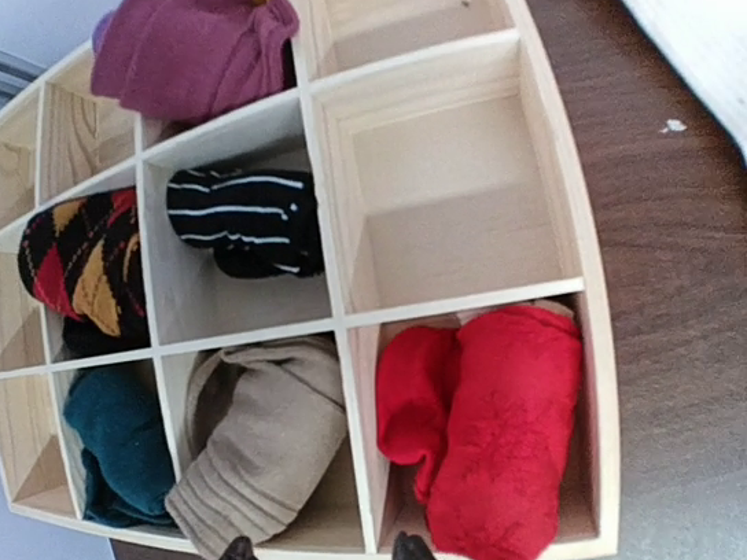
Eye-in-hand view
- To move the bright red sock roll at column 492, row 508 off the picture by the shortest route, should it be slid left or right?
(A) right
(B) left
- A
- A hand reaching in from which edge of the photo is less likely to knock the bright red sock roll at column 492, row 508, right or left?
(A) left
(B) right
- A
